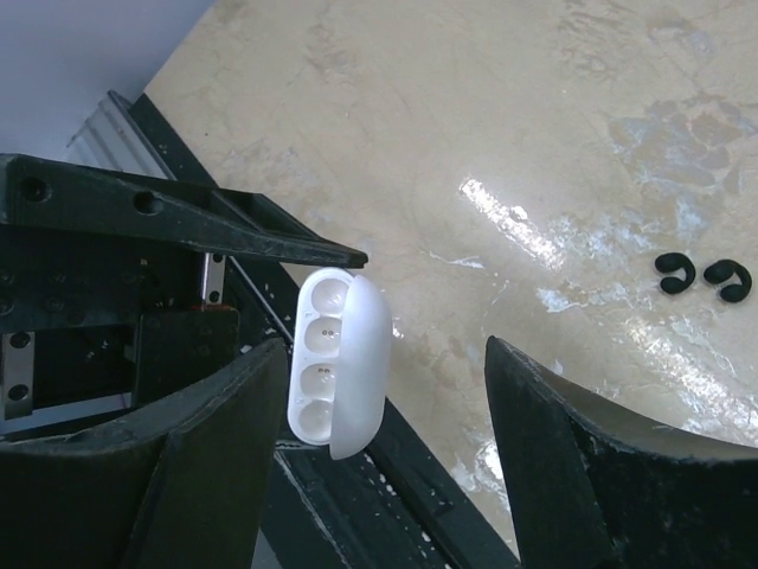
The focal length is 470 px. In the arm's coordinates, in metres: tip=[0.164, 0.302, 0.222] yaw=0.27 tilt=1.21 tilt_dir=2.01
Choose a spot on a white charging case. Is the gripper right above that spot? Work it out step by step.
White charging case: pixel (344, 325)
Spot straight below the gripper: (505, 395)
Gap right in the picture ≈ -0.021 m
Gap up in the picture ≈ 0.012 m
Picture right, in the arm's axes = (cos(yaw), sin(yaw)) = (cos(0.27), sin(0.27)) = (0.964, 0.267)
Picture up, in the arm's axes = (-sin(yaw), cos(yaw)) = (-0.267, 0.964)
Move = gap right × picture right + gap up × picture up = -0.021 × (0.964, 0.267) + 0.012 × (-0.267, 0.964) = (-0.023, 0.006) m
New position = tip + move = (0.164, 0.302) + (-0.023, 0.006) = (0.141, 0.308) m
Length of the move = √((-0.023)² + 0.006²) = 0.024 m
Lined up (within 0.02 m)? 0.024 ≥ 0.02, so no
